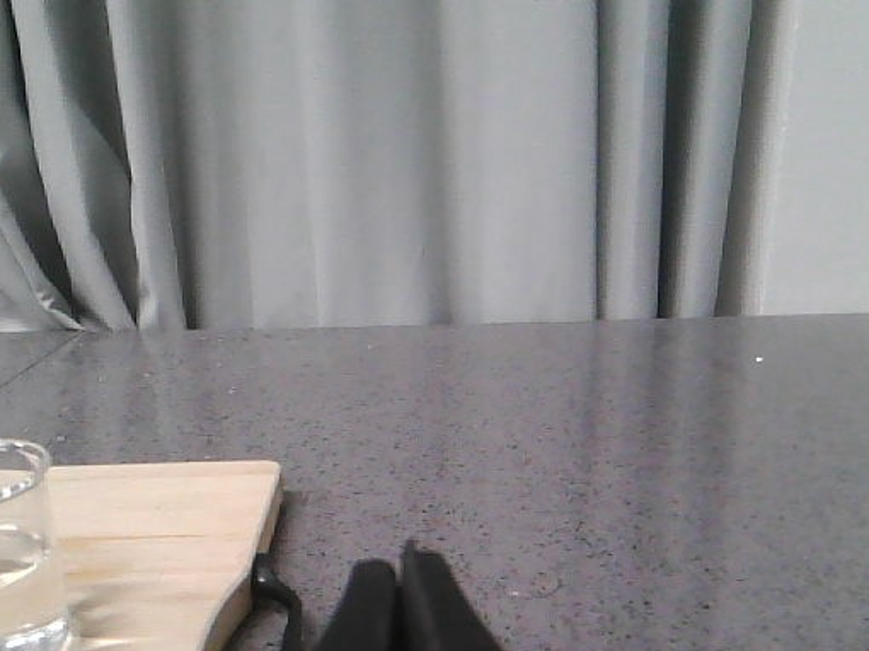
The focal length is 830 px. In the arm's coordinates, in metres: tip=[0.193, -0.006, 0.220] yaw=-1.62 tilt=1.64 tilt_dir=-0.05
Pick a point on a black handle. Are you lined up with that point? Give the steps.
Black handle: pixel (264, 587)
Spot straight below the gripper: below the picture
Error right in the picture: about -0.054 m
Error up in the picture: about 0.167 m
Picture right, in the arm's axes = (cos(yaw), sin(yaw)) = (cos(-1.62), sin(-1.62)) = (-0.049, -0.999)
Picture up, in the arm's axes = (-sin(yaw), cos(yaw)) = (0.999, -0.049)
Move = error right * picture right + error up * picture up = -0.054 * (-0.049, -0.999) + 0.167 * (0.999, -0.049) = (0.169, 0.046) m
Goal = tip + move = (0.193, -0.006) + (0.169, 0.046) = (0.362, 0.040) m
Length of the move = sqrt(0.169^2 + 0.046^2) = 0.175 m
Lined up (within 0.02 m)? 0.175 >= 0.02, so no
